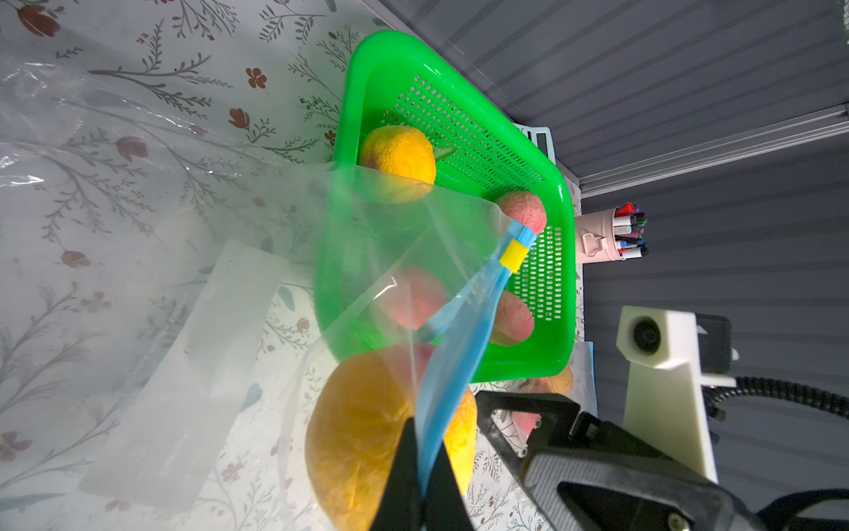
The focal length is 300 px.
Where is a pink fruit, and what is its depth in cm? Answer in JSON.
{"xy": [520, 205], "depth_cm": 40.2}
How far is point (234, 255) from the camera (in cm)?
23.4
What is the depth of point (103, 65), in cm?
19.2
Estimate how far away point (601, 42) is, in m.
0.41
